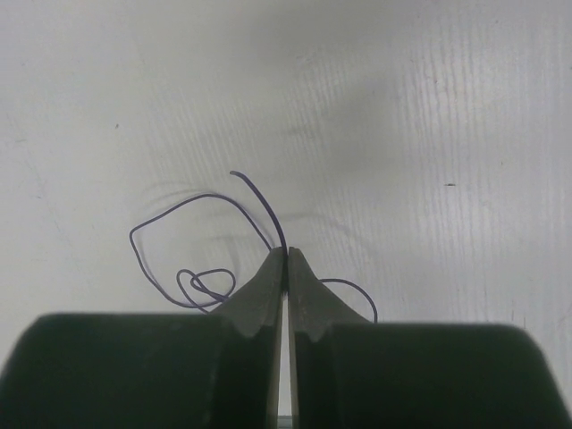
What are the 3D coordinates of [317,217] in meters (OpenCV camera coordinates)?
(0.020, -0.001, 0.224)

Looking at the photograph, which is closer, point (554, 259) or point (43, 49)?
point (554, 259)

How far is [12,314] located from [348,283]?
31.7 cm

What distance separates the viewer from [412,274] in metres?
0.223

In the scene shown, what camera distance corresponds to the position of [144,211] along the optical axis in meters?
0.252

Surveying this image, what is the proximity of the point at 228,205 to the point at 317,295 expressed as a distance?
0.498 ft

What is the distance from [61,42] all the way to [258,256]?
18.8 centimetres

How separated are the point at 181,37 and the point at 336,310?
0.191 meters

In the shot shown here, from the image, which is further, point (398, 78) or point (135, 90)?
point (135, 90)

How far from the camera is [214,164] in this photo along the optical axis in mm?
227

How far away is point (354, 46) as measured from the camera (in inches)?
7.28

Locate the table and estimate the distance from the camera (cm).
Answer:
(179, 259), 26.0 cm

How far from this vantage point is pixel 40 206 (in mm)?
272

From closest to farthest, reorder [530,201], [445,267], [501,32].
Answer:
1. [501,32]
2. [530,201]
3. [445,267]

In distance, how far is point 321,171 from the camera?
21.3 cm

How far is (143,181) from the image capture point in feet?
0.798

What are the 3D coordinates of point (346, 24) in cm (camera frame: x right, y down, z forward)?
(3.1, -10.2, 18.2)

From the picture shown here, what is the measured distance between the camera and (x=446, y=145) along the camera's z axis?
192 millimetres
